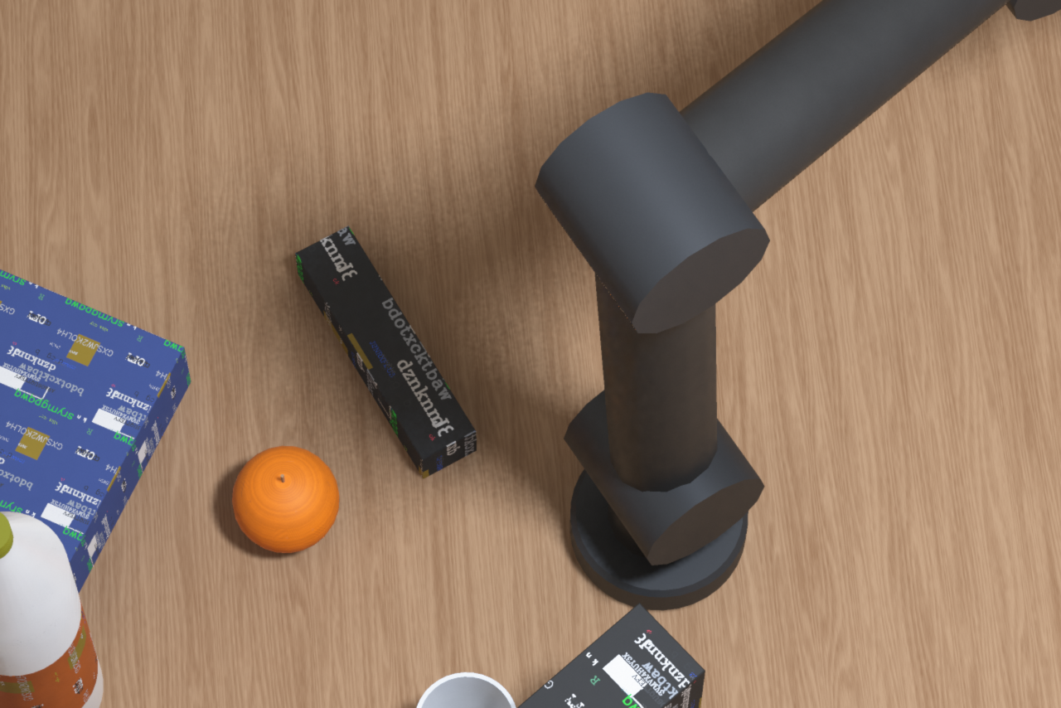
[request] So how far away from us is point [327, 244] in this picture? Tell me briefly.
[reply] Roughly 2.88 m.
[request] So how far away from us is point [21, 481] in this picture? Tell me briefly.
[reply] Roughly 2.78 m.
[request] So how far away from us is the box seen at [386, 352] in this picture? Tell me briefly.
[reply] Roughly 2.85 m.
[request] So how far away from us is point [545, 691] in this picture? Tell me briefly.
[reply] Roughly 2.56 m.
